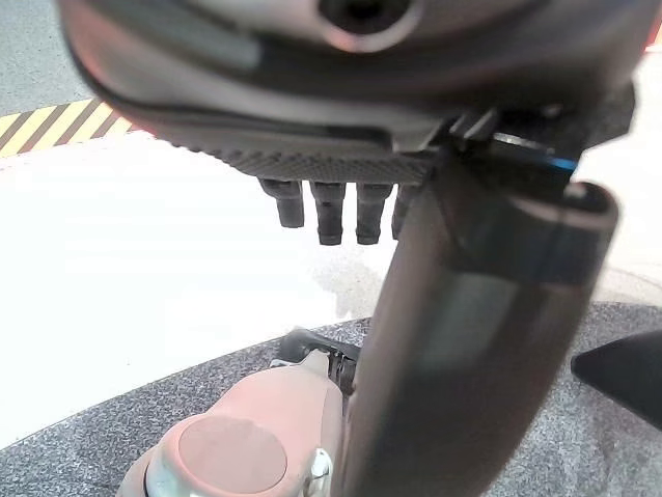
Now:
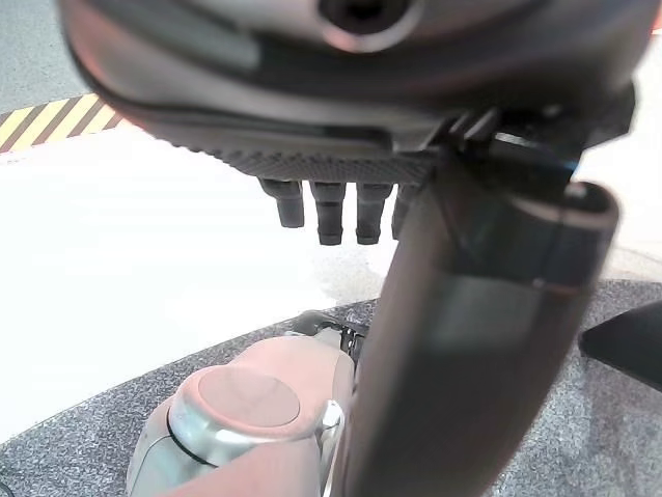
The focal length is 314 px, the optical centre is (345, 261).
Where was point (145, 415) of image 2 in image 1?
[127, 435]
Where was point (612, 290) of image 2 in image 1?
[607, 313]
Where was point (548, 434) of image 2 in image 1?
[538, 460]
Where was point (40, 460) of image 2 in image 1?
[21, 478]
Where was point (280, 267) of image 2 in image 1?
[269, 284]
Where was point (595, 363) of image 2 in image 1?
[587, 388]
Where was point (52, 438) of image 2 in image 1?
[32, 456]
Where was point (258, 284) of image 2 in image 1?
[246, 301]
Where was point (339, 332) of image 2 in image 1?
[327, 355]
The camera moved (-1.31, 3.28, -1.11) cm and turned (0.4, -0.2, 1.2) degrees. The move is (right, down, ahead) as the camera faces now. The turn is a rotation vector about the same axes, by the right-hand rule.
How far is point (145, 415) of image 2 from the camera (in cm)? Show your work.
Match in image 1: (127, 435)
Lens distortion: small
Without the rotation = (127, 435) rotated by (-0.4, 0.2, -1.2) degrees = (131, 442)
Parallax in y = 442 - 415 = 27 px
Pixels from centre = 442 - 261 = 181 px
Depth = (focal length * move down - pixels from centre * move ahead) / parallax = (314 * 3.28 - 181 * (-1.11)) / 27 = (1029.92 - (-200.91)) / 27 = 1230.83 / 27 = 45.6 cm
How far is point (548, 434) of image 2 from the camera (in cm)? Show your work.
Match in image 1: (538, 460)
Lens distortion: small
Without the rotation = (538, 460) rotated by (-0.4, 0.2, -1.2) degrees = (545, 459)
Parallax in y = 459 - 434 = 25 px
Pixels from centre = 459 - 261 = 198 px
Depth = (focal length * move down - pixels from centre * move ahead) / parallax = (314 * 3.28 - 198 * (-1.11)) / 25 = (1029.92 - (-219.78)) / 25 = 1249.7 / 25 = 50.0 cm
